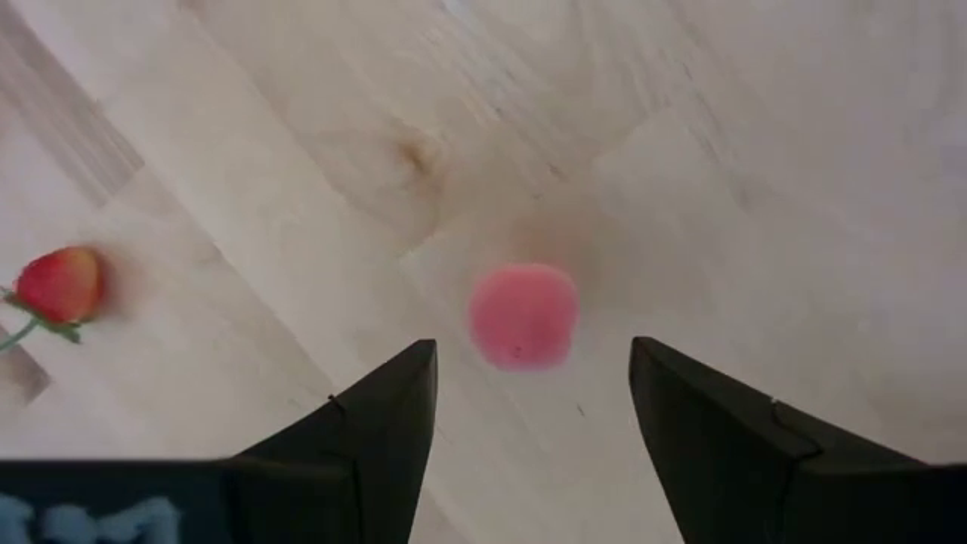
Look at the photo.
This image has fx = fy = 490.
Input: Say the small strawberry at pixel (58,287) is blown leftward. Does it drift toward the middle or the edge of the image?
Output: the edge
Input: A vertical partition drawn in the image halfway between the small strawberry at pixel (58,287) and the small pink toy fruit at pixel (525,296) splits the picture in two. Which part holds the small pink toy fruit at pixel (525,296): right or left?
Output: right
